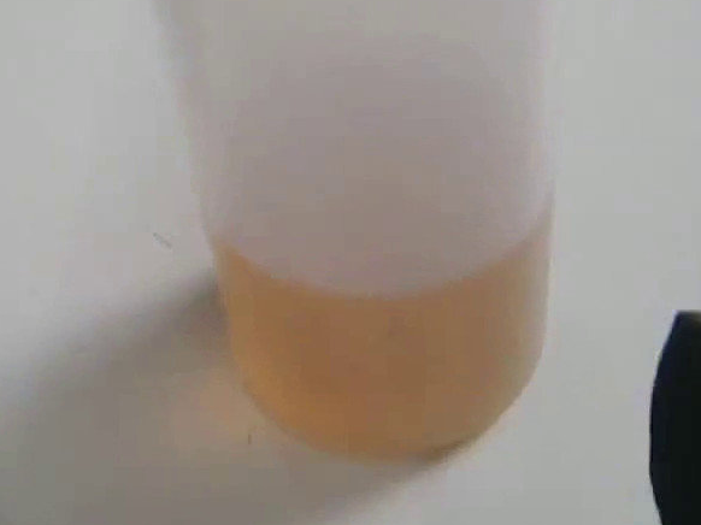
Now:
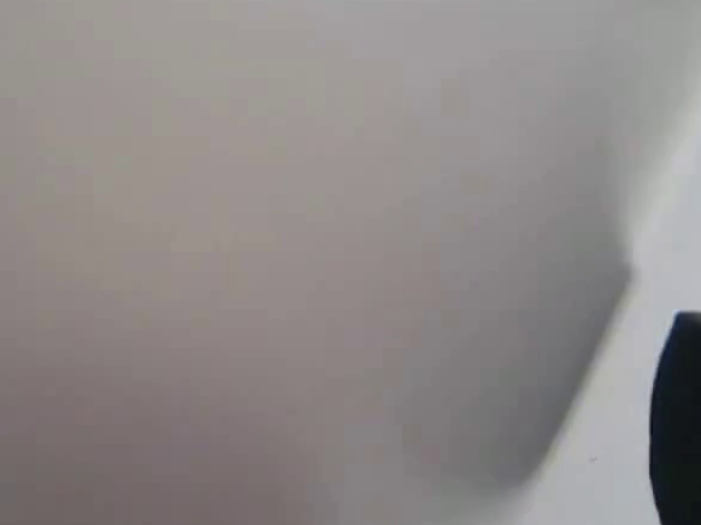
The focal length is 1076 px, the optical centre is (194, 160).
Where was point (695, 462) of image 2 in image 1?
on the gripper
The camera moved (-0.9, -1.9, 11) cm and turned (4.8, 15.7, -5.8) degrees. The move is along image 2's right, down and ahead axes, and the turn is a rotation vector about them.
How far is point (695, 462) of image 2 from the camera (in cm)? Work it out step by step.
Same point in image 1: it moves with the camera, so can't triangulate
Depth by eye ~ 11.1 cm
